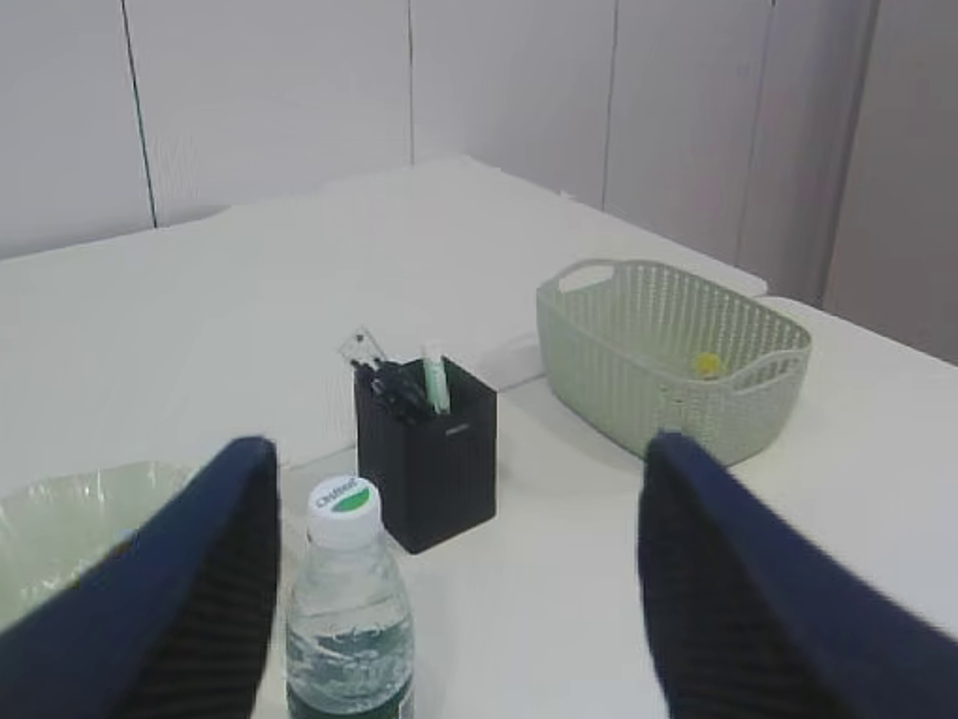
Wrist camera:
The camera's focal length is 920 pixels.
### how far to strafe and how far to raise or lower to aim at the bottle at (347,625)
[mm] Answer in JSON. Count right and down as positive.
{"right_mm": -46, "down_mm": 228}

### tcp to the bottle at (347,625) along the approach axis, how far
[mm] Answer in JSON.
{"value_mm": 224}

